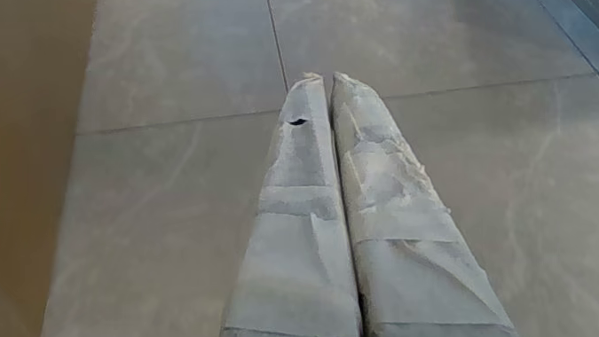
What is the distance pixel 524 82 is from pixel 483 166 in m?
0.256

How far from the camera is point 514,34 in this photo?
4.067 ft

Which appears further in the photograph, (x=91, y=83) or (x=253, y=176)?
(x=91, y=83)

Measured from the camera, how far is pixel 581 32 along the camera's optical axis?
1242 millimetres

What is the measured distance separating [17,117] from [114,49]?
1.580 ft

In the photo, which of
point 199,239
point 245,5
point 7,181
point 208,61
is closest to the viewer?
point 7,181

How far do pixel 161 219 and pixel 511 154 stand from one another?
1.986 ft

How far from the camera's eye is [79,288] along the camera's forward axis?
843 mm

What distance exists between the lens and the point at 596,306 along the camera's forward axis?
829mm

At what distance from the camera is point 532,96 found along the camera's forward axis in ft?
3.649

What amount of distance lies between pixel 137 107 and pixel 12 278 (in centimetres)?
46.1

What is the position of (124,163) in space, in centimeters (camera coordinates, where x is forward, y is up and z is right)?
(100.3, 0.9, -30.9)

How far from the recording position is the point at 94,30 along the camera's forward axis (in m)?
1.264

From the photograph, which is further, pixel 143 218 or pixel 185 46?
pixel 185 46

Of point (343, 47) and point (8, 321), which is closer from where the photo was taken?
point (8, 321)

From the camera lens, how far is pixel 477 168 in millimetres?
992

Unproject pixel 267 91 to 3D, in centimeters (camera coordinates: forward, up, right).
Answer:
(112.4, 15.2, -6.5)

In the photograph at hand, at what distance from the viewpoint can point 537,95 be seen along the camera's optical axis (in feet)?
3.649

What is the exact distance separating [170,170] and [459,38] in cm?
67.6

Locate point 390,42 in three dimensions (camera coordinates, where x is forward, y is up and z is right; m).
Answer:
(1.224, 0.272, 0.193)

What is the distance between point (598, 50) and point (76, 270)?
1088 mm

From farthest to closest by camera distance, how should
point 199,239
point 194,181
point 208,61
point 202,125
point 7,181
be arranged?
1. point 208,61
2. point 202,125
3. point 194,181
4. point 199,239
5. point 7,181

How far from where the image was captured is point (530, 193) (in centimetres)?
95.8
